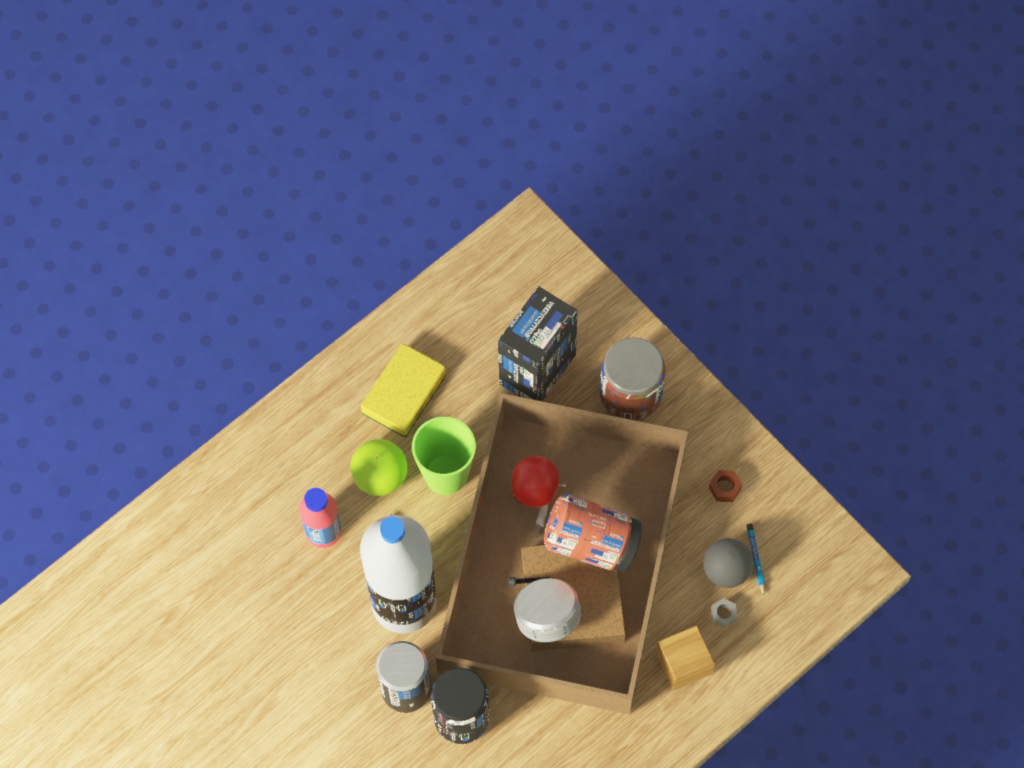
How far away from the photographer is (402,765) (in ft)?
10.472

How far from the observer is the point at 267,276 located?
14.040 feet

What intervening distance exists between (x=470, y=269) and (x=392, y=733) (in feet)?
2.225

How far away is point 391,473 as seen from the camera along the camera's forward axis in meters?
3.278

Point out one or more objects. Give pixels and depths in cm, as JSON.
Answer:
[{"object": "block", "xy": [685, 657], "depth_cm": 318.5}, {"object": "jar", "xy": [460, 705], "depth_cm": 308.9}]

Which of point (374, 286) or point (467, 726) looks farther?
point (374, 286)

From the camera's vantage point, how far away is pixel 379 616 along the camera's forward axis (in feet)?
10.593

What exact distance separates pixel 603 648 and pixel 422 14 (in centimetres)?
162.9

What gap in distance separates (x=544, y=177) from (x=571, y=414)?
1122 millimetres

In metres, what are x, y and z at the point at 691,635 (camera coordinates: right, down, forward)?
(0.236, 0.330, 3.196)

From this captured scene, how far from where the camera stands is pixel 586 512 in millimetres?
3178

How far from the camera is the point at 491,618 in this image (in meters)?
3.262

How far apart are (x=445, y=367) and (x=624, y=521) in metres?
0.362

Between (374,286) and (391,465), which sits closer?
(391,465)

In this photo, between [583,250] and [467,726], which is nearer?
[467,726]

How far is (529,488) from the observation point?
322.4cm

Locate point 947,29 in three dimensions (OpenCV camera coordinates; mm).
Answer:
(796, -648, 4454)

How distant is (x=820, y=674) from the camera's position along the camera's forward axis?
4.004 m
